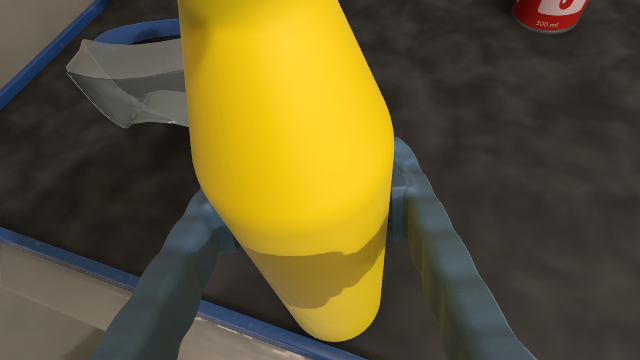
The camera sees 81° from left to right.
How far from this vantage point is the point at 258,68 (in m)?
0.071

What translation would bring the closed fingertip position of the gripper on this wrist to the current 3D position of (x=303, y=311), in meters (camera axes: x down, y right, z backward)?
(0.064, -0.005, -0.002)

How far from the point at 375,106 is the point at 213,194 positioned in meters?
0.049

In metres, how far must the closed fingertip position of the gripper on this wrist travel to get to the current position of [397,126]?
0.187

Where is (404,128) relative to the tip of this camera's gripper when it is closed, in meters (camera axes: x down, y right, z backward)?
(-0.045, 0.079, -0.164)

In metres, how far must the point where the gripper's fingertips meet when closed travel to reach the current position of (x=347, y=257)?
0.059

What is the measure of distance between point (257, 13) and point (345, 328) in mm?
185

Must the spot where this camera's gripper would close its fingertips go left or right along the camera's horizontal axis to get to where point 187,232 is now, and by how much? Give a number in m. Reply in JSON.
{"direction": "left", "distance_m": 0.041}

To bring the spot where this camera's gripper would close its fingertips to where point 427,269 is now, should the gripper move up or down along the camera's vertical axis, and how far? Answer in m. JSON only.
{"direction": "down", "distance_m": 0.027}

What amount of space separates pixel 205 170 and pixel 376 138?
4.5 cm

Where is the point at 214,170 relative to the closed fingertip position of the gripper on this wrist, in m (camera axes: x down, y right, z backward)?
(-0.001, -0.023, 0.083)

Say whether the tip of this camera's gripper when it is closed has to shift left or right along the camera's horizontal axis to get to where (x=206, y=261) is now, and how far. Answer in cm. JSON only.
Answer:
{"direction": "left", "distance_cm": 3.6}

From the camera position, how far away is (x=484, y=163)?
0.312 m

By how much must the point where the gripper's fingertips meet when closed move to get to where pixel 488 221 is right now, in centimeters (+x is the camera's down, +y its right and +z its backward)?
(3.3, 13.0, -10.8)

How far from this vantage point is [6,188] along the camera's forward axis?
0.350 meters

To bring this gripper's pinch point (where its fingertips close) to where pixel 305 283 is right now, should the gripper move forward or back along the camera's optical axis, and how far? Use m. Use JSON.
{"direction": "back", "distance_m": 0.039}

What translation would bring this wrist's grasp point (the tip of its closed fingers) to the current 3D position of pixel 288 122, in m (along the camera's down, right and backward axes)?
(-0.011, -0.003, 0.098)

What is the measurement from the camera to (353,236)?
0.376 feet

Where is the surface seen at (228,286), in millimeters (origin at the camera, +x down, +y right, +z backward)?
(78, -67, -278)

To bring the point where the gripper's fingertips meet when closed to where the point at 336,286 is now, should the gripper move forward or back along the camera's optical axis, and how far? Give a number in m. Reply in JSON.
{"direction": "back", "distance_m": 0.032}
